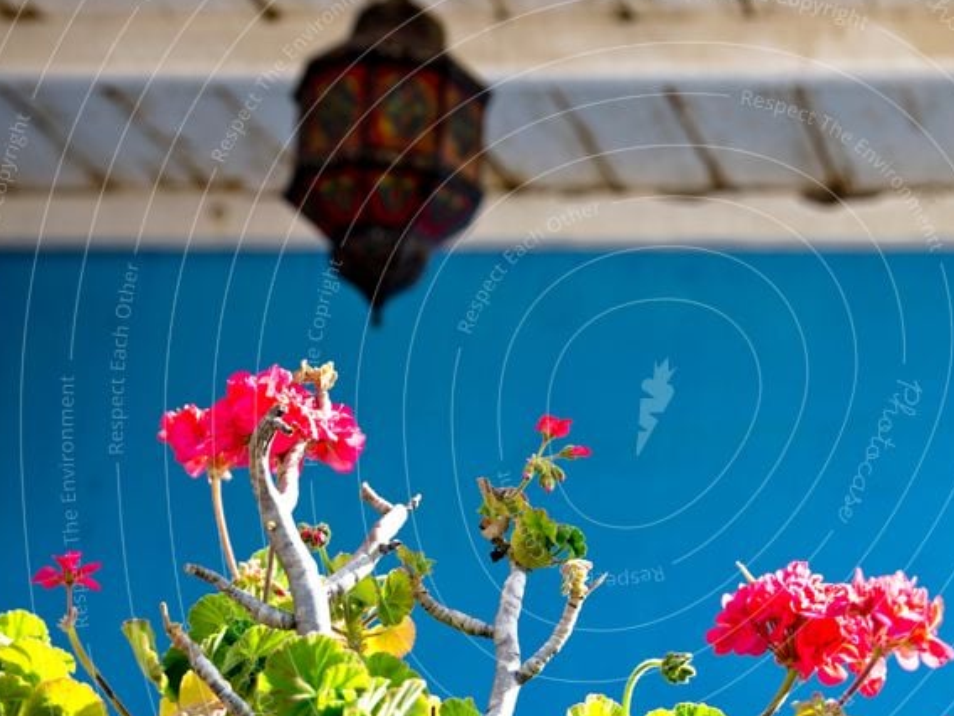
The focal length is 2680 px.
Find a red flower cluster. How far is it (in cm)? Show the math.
Position in the image: (833, 624)
Edges: (718, 617), (951, 647)
Span in the image = sqrt((951 - 718)**2 + (647 - 617)**2) = 235 px
Physical span ~ 10.0 cm
Distance = focal length * physical span / span in the image = 2680 * 10.0 / 235 = 114.0 cm
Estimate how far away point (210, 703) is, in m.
1.12
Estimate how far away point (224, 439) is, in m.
1.19
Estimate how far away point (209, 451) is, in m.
1.21
